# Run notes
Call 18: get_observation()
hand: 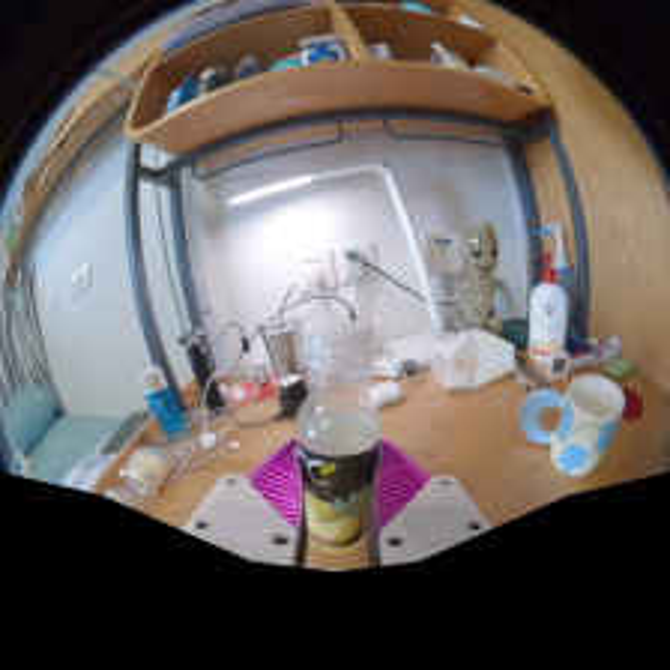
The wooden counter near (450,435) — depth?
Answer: 287 mm
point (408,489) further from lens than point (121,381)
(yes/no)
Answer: no
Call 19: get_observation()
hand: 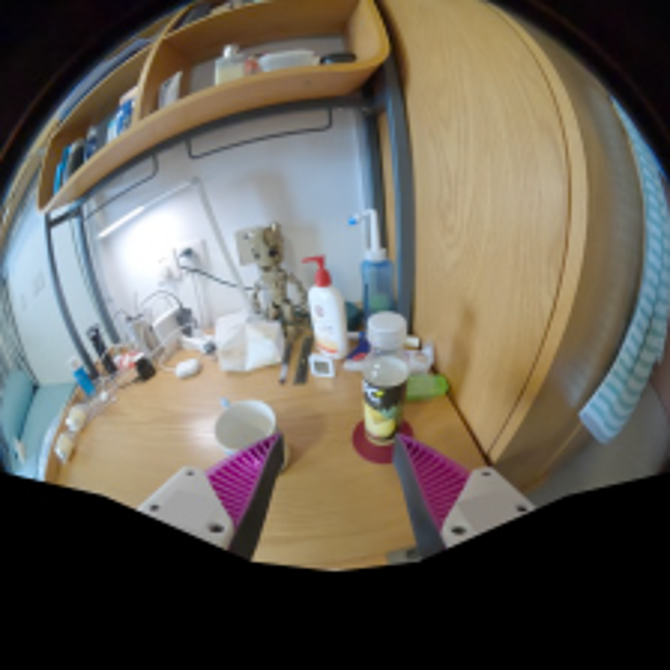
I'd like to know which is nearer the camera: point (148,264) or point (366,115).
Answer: point (366,115)
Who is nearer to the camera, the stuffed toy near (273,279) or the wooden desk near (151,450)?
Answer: the wooden desk
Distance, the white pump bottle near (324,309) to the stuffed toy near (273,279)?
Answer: 141 mm
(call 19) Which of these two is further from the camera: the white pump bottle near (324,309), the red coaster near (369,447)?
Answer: the white pump bottle
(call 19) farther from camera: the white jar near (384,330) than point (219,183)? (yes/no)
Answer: no
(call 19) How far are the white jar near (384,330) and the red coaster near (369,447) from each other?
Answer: 180 mm
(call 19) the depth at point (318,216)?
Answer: 594 mm
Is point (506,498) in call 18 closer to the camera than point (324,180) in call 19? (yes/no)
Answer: yes
